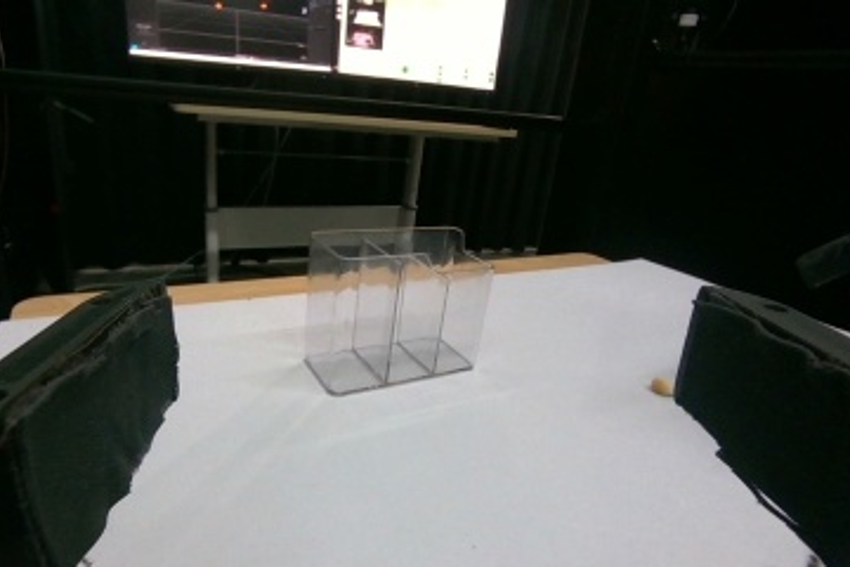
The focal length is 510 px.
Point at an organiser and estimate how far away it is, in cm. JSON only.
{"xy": [397, 310], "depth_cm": 35.4}
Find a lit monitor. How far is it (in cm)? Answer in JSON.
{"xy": [312, 36], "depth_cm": 162.4}
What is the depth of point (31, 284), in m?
1.567
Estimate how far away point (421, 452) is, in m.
0.311
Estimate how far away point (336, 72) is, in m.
1.686
